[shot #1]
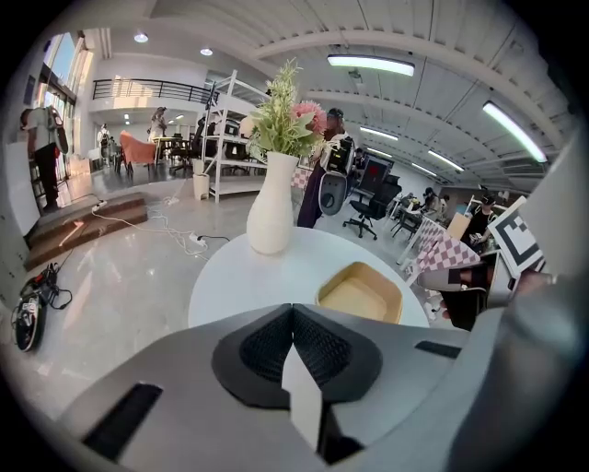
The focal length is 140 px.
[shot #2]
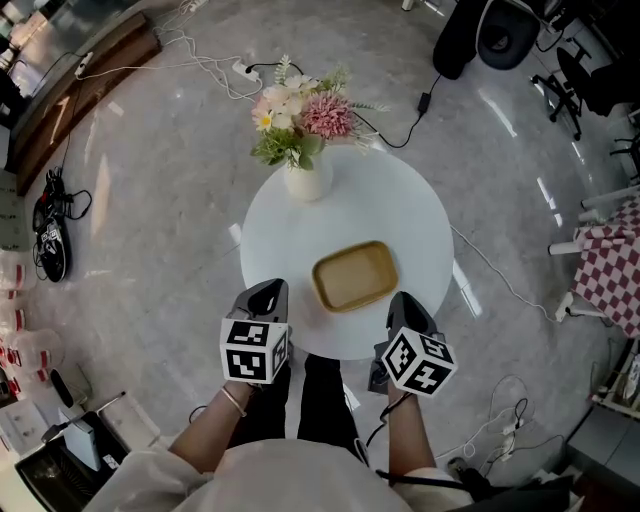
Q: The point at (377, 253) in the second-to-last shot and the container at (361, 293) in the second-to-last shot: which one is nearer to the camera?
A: The container at (361, 293) in the second-to-last shot
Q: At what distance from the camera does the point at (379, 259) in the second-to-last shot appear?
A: 0.390 m
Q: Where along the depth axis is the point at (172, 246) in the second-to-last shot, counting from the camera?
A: 1.024 m
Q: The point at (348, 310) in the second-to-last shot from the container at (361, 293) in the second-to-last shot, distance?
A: 0.052 m
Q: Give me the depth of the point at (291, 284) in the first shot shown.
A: 0.248 m
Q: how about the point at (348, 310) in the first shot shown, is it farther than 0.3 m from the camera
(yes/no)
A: No
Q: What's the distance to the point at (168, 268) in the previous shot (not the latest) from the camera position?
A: 0.840 m
